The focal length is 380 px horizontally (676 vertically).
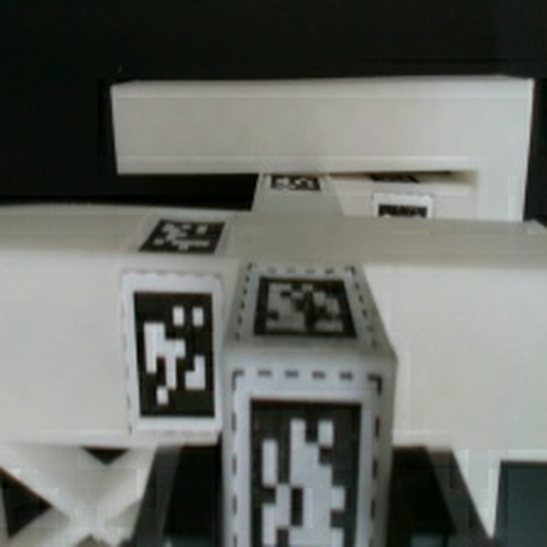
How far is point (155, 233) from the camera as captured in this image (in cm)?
10.8

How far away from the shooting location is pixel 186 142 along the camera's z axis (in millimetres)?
158

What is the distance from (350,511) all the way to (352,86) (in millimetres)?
110

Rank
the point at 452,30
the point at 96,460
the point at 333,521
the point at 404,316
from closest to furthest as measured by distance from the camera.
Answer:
1. the point at 333,521
2. the point at 404,316
3. the point at 96,460
4. the point at 452,30

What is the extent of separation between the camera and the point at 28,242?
9.8 centimetres

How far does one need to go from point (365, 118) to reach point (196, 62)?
0.08 metres

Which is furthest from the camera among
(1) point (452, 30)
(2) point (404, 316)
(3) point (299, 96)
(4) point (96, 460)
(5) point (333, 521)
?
(1) point (452, 30)

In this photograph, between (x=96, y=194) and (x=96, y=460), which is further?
(x=96, y=194)

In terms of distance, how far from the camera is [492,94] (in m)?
0.15

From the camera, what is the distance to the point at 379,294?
0.321ft

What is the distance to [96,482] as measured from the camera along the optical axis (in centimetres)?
12.1

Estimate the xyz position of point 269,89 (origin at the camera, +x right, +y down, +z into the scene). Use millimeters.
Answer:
(-3, -41, 154)

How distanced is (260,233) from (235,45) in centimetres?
9.0

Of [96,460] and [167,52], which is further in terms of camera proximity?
[167,52]

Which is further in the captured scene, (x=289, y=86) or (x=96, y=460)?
(x=289, y=86)

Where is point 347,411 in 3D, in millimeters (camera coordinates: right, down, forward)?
(12, 13, 64)

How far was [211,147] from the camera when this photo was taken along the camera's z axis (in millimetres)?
158

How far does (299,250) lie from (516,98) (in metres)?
0.11

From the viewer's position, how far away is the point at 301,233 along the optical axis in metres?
0.10

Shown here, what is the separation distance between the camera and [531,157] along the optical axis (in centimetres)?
18.3

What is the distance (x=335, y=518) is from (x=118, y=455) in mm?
86

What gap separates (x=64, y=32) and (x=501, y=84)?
190mm

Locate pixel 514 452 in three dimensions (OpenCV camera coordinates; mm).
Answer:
(63, 28, 103)
